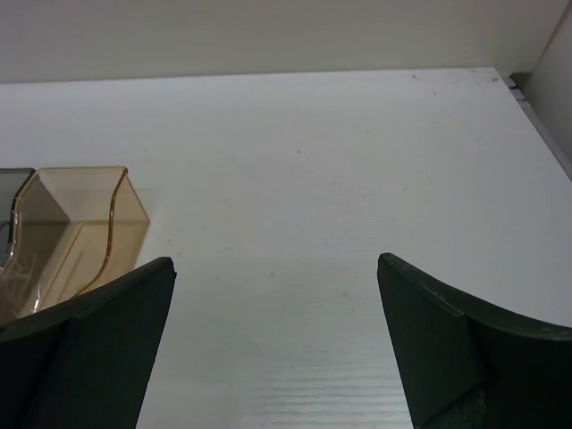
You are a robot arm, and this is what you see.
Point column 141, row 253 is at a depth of 30.6 cm.
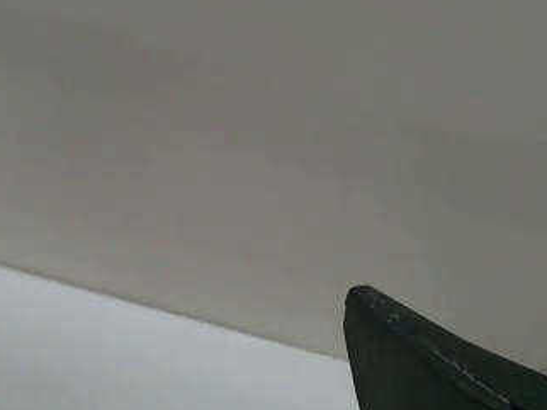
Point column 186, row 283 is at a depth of 66.3 cm.
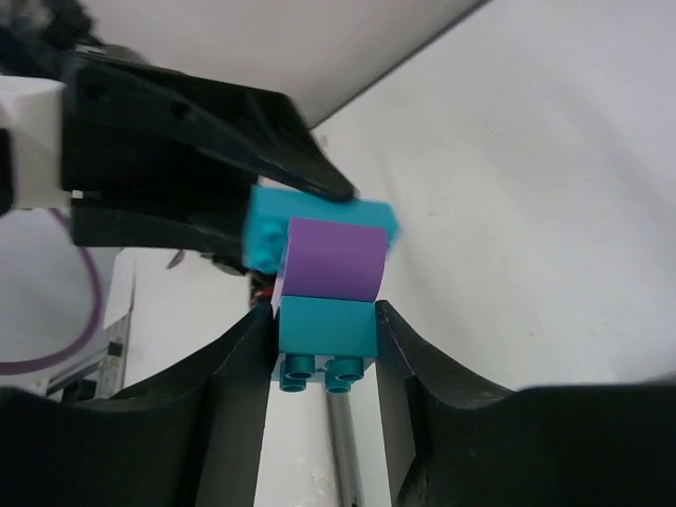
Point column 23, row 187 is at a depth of 19.1 cm.
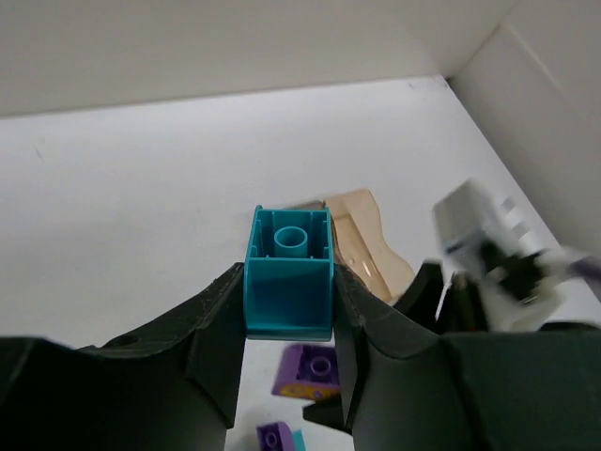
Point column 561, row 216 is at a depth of 74.0 cm.
